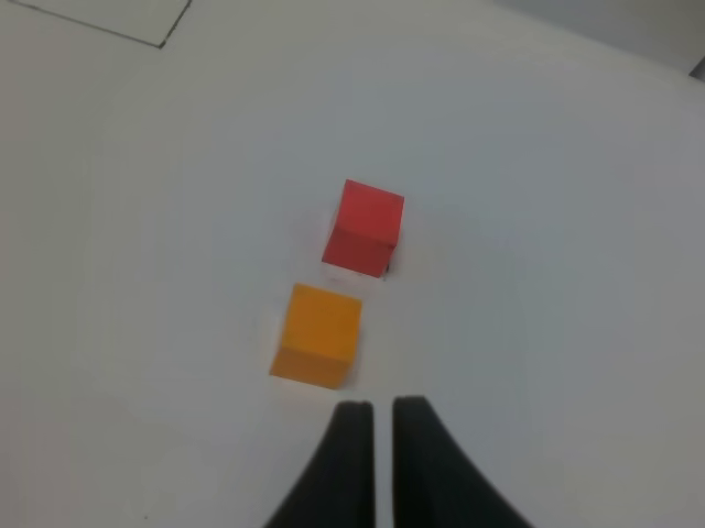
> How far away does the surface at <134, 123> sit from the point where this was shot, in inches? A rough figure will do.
18 inches
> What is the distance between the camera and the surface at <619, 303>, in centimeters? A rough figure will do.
48 centimeters
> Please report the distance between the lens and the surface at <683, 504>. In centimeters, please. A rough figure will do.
40 centimeters
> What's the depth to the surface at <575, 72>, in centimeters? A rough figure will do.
64 centimeters
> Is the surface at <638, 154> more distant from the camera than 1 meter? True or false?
false
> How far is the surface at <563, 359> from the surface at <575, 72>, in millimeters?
326 millimeters
